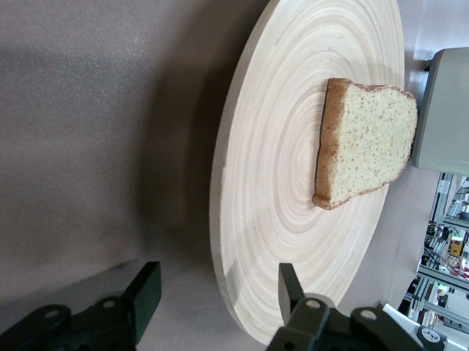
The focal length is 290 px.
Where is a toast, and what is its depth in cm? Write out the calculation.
Location: (366, 142)
Opposite edges: (357, 195), (374, 85)
Span in pixels = √((374 − 357)² + (195 − 85)²) = 111 px
Real span ≈ 11.0 cm
Depth = focal length × real span ÷ span in pixels = 290 × 11.0 ÷ 111 = 28.7 cm
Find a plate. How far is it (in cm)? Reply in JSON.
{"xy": [278, 183], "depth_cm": 21.6}
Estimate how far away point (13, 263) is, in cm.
11.1
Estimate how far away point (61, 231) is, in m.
0.122
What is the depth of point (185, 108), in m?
0.156
